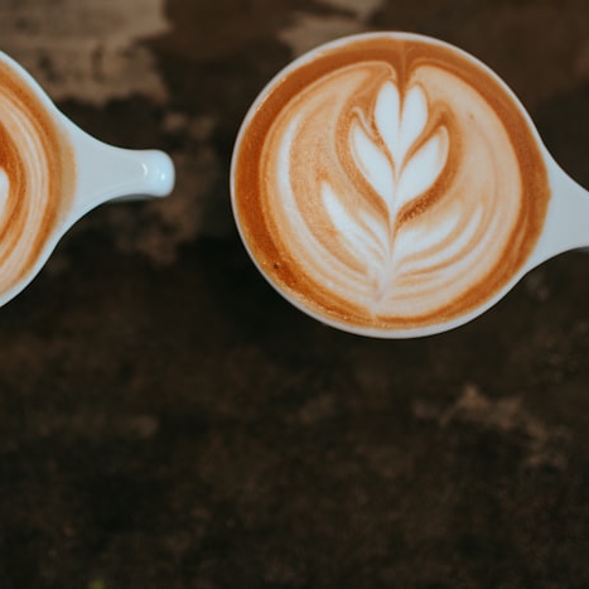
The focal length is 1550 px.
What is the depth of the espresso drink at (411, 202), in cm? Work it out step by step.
Opposite edges: (231, 184), (549, 184)
Real span ≈ 9.8 cm
Span in pixels = 549 - 231 = 318 px
Depth = focal length · real span / span in pixels = 1550 · 9.8 / 318 = 47.8 cm
